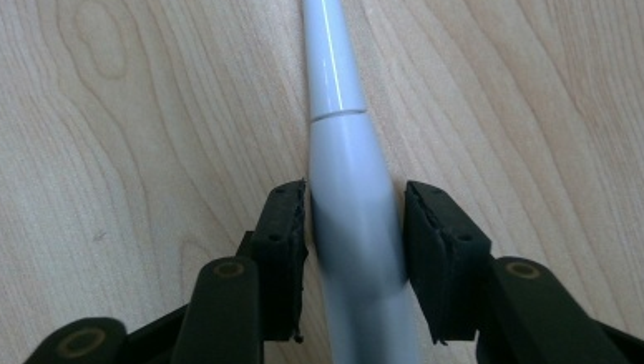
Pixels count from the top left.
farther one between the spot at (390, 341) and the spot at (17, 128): the spot at (17, 128)
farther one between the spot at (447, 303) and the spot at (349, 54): the spot at (349, 54)
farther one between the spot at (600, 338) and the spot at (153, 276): the spot at (153, 276)
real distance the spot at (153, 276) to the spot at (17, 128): 61 millimeters
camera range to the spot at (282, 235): 71 millimeters
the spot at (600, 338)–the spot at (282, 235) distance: 54 millimeters
